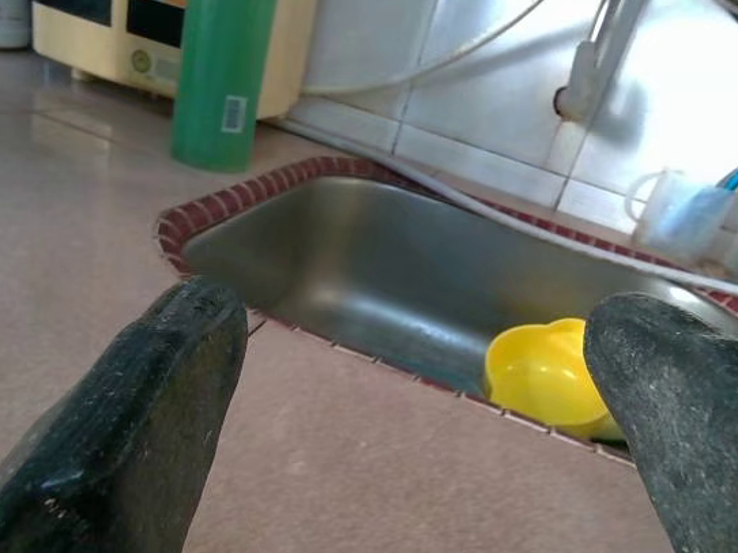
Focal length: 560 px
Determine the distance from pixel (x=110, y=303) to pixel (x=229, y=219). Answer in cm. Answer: 14.6 cm.
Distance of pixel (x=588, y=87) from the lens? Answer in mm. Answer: 478 mm.
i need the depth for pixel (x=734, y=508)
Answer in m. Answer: 0.065 m.
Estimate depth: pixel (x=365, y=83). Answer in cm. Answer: 59.9 cm.
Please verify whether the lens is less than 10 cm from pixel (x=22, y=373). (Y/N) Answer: N.
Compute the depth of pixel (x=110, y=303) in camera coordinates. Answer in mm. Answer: 228 mm.
